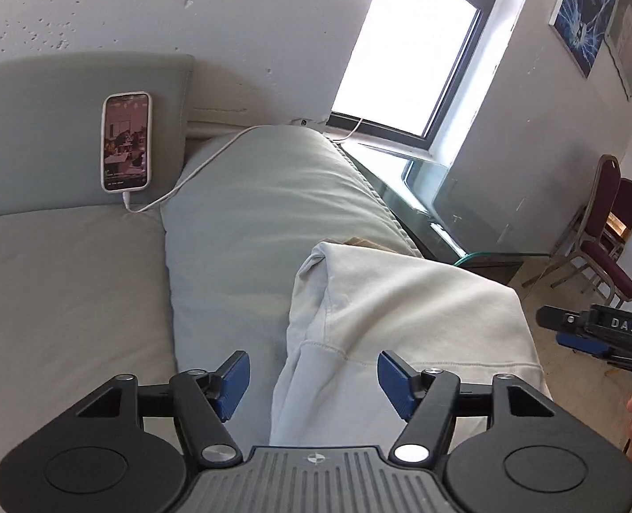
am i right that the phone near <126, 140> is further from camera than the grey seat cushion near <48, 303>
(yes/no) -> yes
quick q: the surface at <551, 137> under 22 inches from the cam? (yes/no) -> no
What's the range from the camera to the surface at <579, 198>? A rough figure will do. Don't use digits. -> sixty-four inches
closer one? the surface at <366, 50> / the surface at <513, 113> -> the surface at <366, 50>
